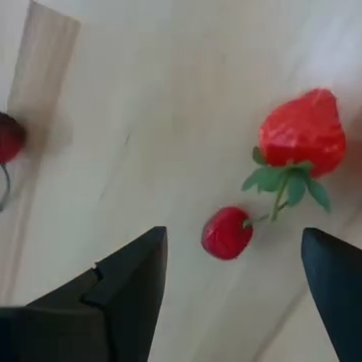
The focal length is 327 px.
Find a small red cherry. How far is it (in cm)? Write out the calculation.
Position in the image: (226, 232)
Edges: (210, 254), (244, 211)
Apparent span = sqrt((244 - 210)^2 + (254 - 211)^2) = 55 px
Actual span ≈ 2.5 cm
Depth = focal length * actual span / apparent span = 327 * 2.5 / 55 = 14.9 cm
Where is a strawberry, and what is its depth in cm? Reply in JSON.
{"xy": [302, 131], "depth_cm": 11.2}
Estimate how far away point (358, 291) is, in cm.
7.4
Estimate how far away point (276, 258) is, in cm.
16.0
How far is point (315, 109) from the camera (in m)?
0.115
